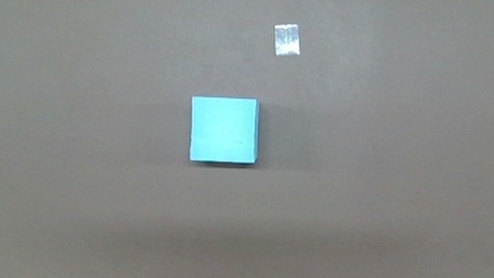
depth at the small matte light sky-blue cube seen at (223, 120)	49 centimeters
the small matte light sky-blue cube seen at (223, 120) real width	6 centimeters
